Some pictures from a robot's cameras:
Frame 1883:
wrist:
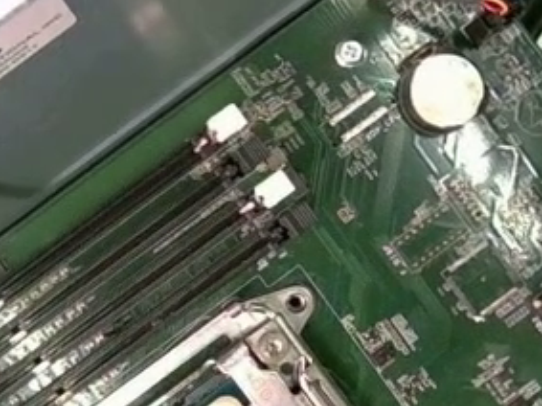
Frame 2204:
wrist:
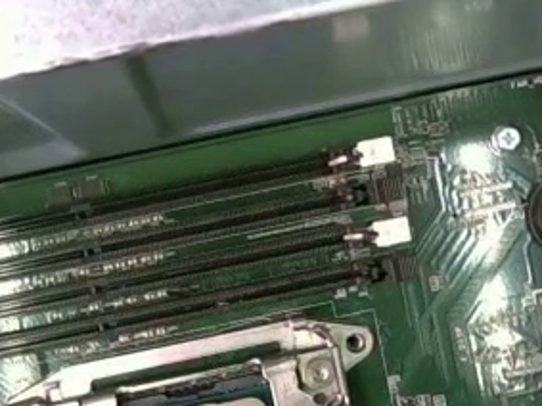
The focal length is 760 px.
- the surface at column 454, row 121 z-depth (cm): 21.3
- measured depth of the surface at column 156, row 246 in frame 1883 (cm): 20.4
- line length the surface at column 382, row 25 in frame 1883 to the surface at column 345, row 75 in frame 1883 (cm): 1.7
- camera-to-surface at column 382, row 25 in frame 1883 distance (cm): 21.2
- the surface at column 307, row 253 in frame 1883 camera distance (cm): 20.9
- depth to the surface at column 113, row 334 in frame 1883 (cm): 20.3
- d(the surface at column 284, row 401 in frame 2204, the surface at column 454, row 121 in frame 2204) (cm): 9.0
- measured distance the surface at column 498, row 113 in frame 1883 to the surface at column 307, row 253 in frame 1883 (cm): 6.6
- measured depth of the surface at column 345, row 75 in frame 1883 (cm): 21.1
